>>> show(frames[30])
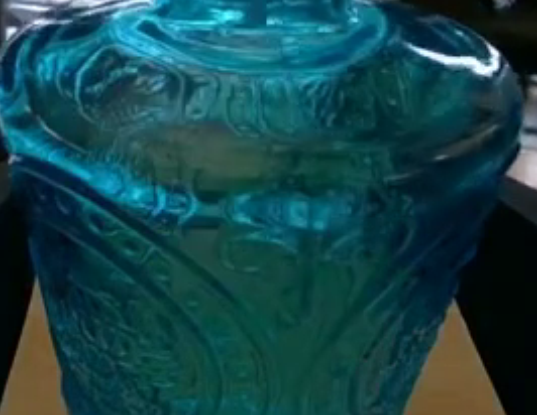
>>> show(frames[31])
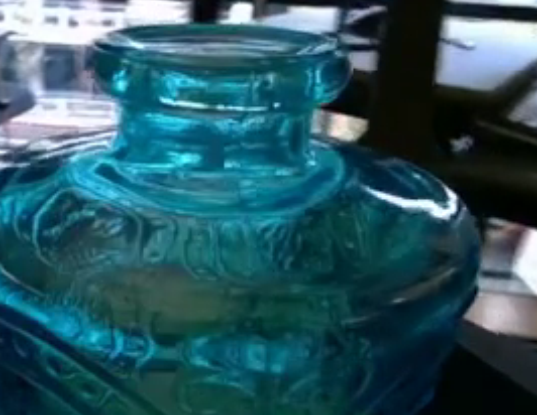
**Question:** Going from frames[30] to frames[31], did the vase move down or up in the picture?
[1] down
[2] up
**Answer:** 1

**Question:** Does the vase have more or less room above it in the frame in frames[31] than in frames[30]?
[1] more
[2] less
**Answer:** 1

